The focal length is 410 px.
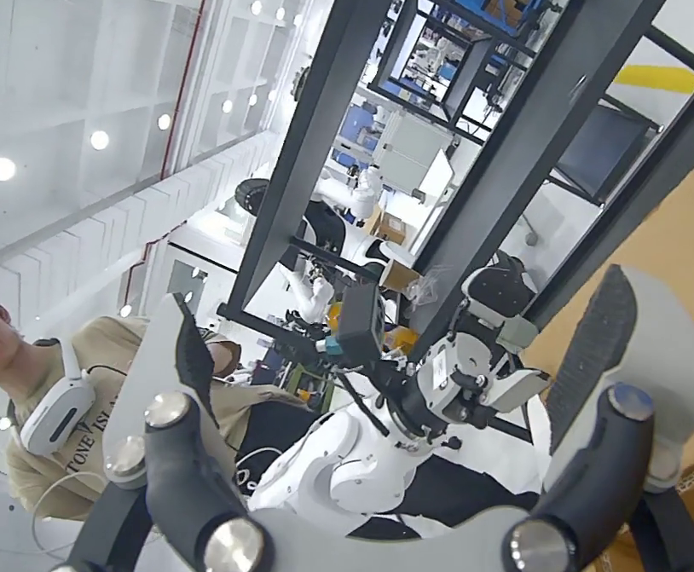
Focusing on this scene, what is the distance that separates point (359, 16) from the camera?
0.538 m

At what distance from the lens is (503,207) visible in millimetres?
572

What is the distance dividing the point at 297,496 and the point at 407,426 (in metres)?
0.152

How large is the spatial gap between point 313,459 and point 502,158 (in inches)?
21.71

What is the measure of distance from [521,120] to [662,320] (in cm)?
71.2

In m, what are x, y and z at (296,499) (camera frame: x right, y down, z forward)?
(-0.050, 0.213, 0.444)

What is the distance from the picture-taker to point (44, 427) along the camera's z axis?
0.801 meters

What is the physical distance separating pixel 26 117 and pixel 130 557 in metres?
4.710

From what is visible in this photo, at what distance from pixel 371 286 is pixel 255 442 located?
64.3 cm

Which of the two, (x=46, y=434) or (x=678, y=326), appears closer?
(x=678, y=326)

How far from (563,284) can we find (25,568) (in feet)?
3.076

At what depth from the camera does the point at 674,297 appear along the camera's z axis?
0.259ft

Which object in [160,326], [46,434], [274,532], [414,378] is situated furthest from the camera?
[46,434]

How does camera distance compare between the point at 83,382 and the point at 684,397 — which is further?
the point at 83,382

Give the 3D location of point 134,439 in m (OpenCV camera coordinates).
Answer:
(-0.041, 0.029, 0.088)

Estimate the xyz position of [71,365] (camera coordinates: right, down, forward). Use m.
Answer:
(-0.526, 0.150, 0.872)

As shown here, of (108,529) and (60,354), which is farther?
(60,354)

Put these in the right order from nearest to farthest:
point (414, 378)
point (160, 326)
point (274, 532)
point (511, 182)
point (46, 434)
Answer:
1. point (274, 532)
2. point (160, 326)
3. point (414, 378)
4. point (511, 182)
5. point (46, 434)

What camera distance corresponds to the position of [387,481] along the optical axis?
15.67 inches

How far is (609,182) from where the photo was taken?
1.156 metres

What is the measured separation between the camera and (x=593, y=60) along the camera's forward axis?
0.476m

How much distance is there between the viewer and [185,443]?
8.2cm

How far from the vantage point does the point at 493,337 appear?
36.7 cm
